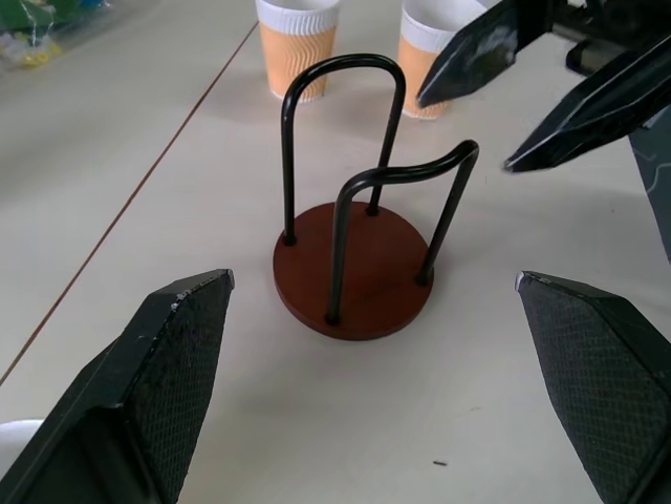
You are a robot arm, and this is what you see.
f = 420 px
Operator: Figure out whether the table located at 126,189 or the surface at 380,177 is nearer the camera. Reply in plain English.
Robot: The surface at 380,177, it seems.
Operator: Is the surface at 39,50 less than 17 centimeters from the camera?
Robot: nope
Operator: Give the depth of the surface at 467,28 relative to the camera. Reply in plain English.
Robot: Approximately 17.0 centimeters.
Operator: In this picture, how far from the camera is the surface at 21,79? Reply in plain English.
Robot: The camera is 33.9 centimeters from the surface at 21,79.
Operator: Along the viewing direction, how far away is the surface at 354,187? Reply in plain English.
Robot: It's 15.1 centimeters away.
